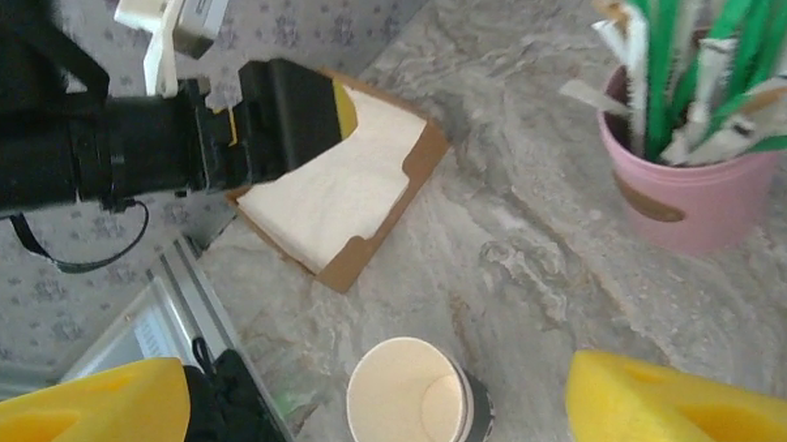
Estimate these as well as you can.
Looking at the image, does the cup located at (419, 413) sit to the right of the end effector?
Yes.
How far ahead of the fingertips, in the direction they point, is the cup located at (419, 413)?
Estimated 245 millimeters.
